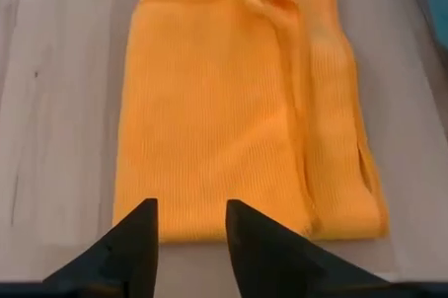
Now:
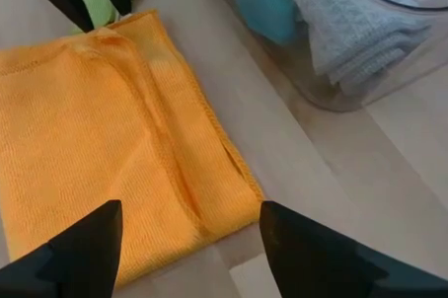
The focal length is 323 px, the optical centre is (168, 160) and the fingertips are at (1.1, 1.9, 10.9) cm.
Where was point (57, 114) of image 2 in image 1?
[200, 59]
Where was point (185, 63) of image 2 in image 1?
[350, 51]
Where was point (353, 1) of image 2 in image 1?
out of view
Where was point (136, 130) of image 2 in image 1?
[273, 102]
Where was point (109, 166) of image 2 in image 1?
[235, 126]
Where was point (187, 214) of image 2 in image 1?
[305, 203]
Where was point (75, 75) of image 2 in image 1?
[231, 26]
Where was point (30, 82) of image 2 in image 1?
[185, 18]
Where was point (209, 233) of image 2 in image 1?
[320, 230]
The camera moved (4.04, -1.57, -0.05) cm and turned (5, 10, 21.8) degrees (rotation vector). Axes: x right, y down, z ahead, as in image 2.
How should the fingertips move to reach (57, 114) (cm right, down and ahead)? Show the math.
In image 1: (200, 59)
Lens distortion: small
Without the rotation = (200, 59) rotated by (-5, -10, -21.8) degrees = (111, 94)
Parallax in x = 111 − 57 = 54 px
Pixels from centre = 111 − 168 = -57 px
Depth = (focal length × move right − pixels from centre × move ahead) / parallax = (323 × 4.04 − (-57) × (-0.05)) / 54 = (1304.92 − 2.85) / 54 = 1302.07 / 54 = 24.1 cm
Right of the camera = (x − centre x) × depth / focal length = (57 − 168) × 24.1 / 323 = -8.3 cm
Down from the camera = (y − centre y) × depth / focal length = (114 − 160) × 24.1 / 323 = -3.4 cm
Offset = (right, down, depth) − fingertips = (-8.3, -3.4, 24.1) − (1.1, 1.9, 10.9) = (-9.4, -5.3, 13.2) cm
Between the fingers? no
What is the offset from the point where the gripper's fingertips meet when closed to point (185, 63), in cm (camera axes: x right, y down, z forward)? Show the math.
In image 1: (350, 51)
Lens distortion: small
Without the rotation = (350, 51) rotated by (-5, -10, -21.8) degrees = (237, 43)
Parallax in x = 237 − 185 = 52 px
Pixels from centre = 237 − 168 = 69 px
Depth = (focal length × move right − pixels from centre × move ahead) / parallax = (323 × 4.04 − 69 × (-0.05)) / 52 = (1304.92 − (-3.45)) / 52 = 1308.37 / 52 = 25.2 cm
Right of the camera = (x − centre x) × depth / focal length = (185 − 168) × 25.2 / 323 = 1.3 cm
Down from the camera = (y − centre y) × depth / focal length = (63 − 160) × 25.2 / 323 = -7.6 cm
Offset = (right, down, depth) − fingertips = (1.3, -7.6, 25.2) − (1.1, 1.9, 10.9) = (0.2, -9.5, 14.3) cm
Between the fingers? no
